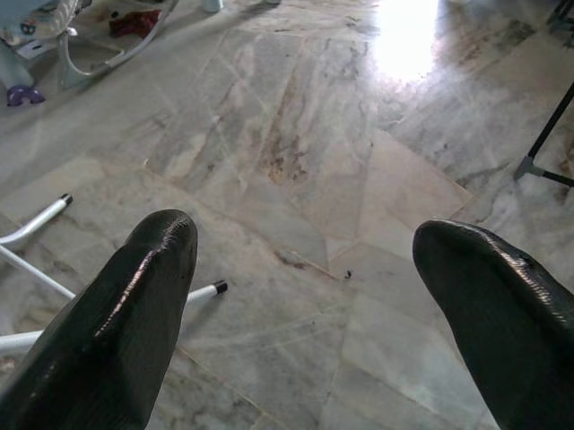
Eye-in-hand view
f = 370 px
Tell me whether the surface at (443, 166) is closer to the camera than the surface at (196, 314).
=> nope
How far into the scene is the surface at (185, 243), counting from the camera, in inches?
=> approximately 3.5 inches
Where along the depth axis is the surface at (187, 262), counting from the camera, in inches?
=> approximately 3.7 inches
